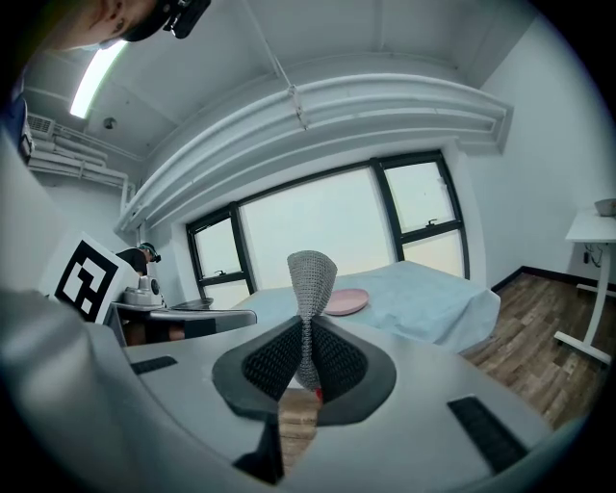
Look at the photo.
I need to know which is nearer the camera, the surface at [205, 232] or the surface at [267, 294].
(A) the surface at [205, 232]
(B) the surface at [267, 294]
(B) the surface at [267, 294]
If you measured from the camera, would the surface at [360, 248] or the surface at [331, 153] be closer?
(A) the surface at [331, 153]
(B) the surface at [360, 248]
(A) the surface at [331, 153]
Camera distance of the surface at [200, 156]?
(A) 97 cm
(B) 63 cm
(A) 97 cm
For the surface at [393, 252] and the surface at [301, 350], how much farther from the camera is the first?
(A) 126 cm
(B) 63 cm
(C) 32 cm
(A) 126 cm
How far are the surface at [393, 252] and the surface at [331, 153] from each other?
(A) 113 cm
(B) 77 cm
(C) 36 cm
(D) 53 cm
(A) 113 cm
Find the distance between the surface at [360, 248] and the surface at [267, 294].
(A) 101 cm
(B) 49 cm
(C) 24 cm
(A) 101 cm
